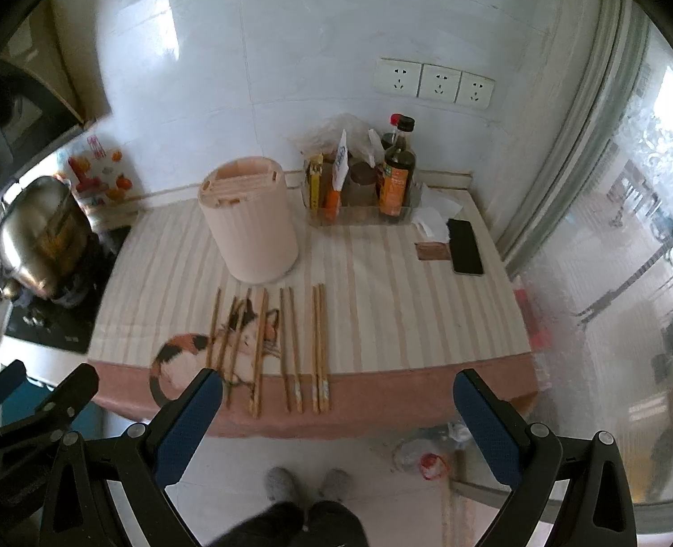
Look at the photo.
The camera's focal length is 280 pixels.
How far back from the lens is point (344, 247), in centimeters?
Close to 56.3 cm.
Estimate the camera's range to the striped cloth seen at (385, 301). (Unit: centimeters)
The striped cloth seen at (385, 301) sits about 49.6 cm away.
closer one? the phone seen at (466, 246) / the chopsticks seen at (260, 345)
Pretty sure it's the chopsticks.
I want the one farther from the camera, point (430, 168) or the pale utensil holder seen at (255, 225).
Point (430, 168) is the farther one.
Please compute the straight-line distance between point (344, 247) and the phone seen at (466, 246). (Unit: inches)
About 10.7 in, straight-line.
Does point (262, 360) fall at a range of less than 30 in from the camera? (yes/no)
Yes
